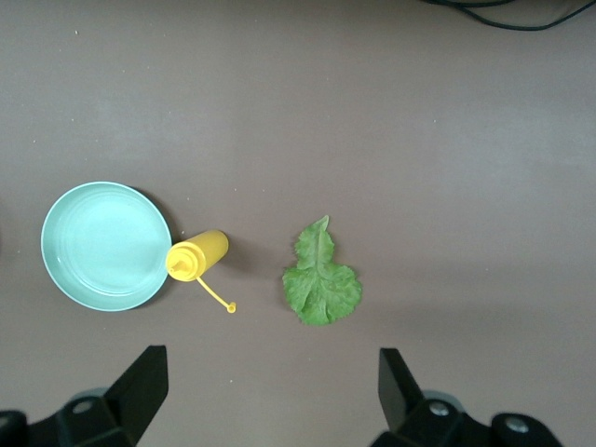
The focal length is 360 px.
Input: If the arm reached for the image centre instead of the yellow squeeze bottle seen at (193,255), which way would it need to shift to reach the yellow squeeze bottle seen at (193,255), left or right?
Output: left
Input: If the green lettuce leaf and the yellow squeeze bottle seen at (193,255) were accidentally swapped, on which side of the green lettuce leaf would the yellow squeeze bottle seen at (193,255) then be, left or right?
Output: right
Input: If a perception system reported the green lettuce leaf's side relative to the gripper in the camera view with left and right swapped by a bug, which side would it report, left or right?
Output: left
